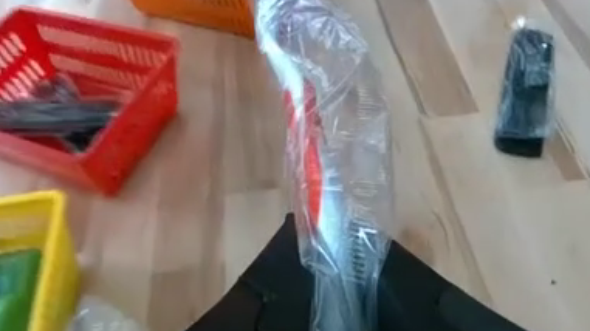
From the viewpoint of this photo, the wrapped toothbrush near [336, 286] is 8.1 cm away.
Of the two, the spot at [378, 268] and the spot at [44, 240], the one nearest the camera is the spot at [378, 268].
Out of the spot at [322, 240] and the spot at [398, 149], the one further from the camera is the spot at [398, 149].
